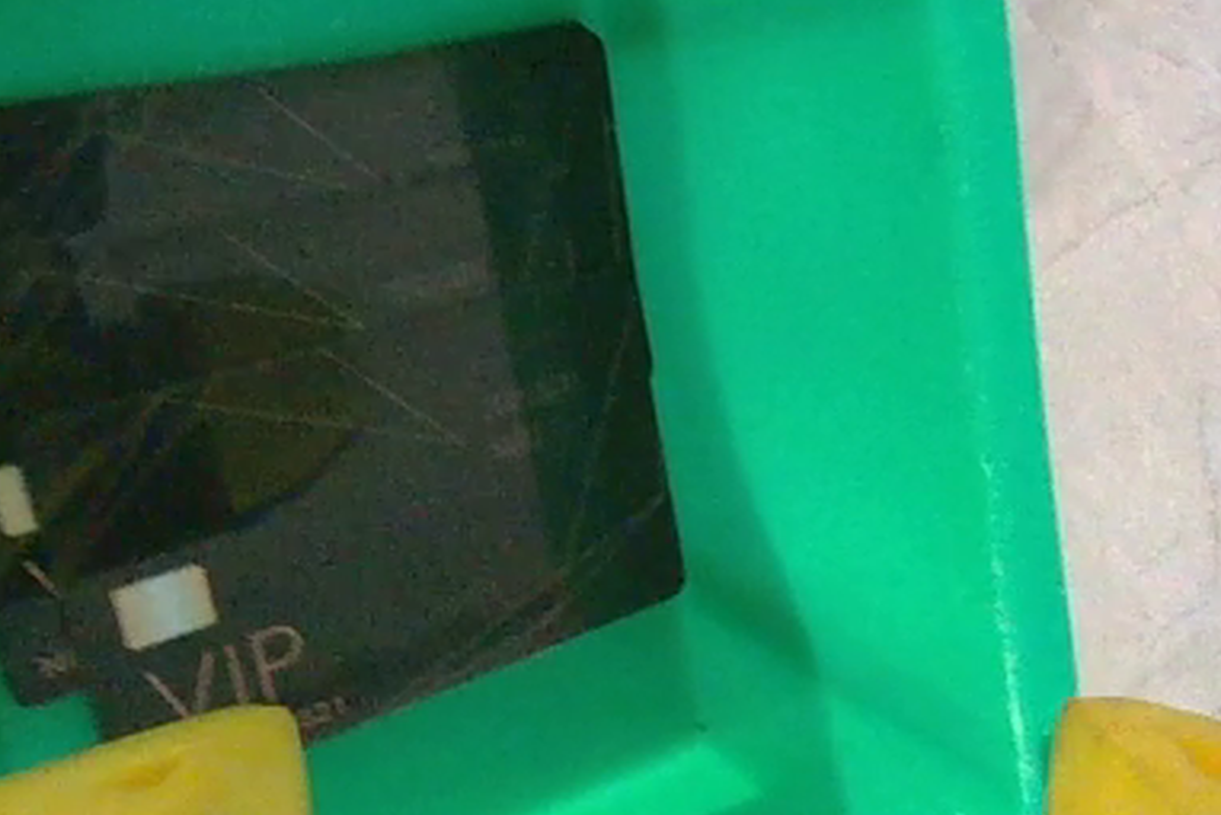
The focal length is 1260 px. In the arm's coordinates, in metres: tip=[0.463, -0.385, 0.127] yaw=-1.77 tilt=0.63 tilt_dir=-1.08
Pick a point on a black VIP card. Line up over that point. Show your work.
Black VIP card: pixel (276, 375)
Spot straight below the gripper: (351, 513)
Gap right in the image: about -0.010 m
Gap up in the image: about 0.020 m
Image right, in the arm's axes = (cos(yaw), sin(yaw)) = (cos(-1.77), sin(-1.77)) = (-0.198, -0.980)
Image up, in the arm's axes = (-sin(yaw), cos(yaw)) = (0.980, -0.198)
Move = gap right * image right + gap up * image up = -0.010 * (-0.198, -0.980) + 0.020 * (0.980, -0.198) = (0.022, 0.006) m
Goal = tip + move = (0.463, -0.385) + (0.022, 0.006) = (0.485, -0.379) m
Length of the move = sqrt(0.022^2 + 0.006^2) = 0.023 m
Lined up before moving (within 0.02 m)? 0.023 >= 0.02, so no
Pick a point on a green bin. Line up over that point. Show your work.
Green bin: pixel (688, 781)
Spot straight below the gripper: (351, 513)
Gap right in the image: about 0.050 m
Gap up in the image: about -0.048 m
Image right, in the arm's axes = (cos(yaw), sin(yaw)) = (cos(-1.77), sin(-1.77)) = (-0.198, -0.980)
Image up, in the arm's axes = (-sin(yaw), cos(yaw)) = (0.980, -0.198)
Move = gap right * image right + gap up * image up = 0.050 * (-0.198, -0.980) + (-0.048) * (0.980, -0.198) = (-0.057, -0.039) m
Goal = tip + move = (0.463, -0.385) + (-0.057, -0.039) = (0.406, -0.424) m
Length of the move = sqrt((-0.057)^2 + (-0.039)^2) = 0.069 m
Lined up before moving (within 0.02 m)? 0.069 >= 0.02, so no
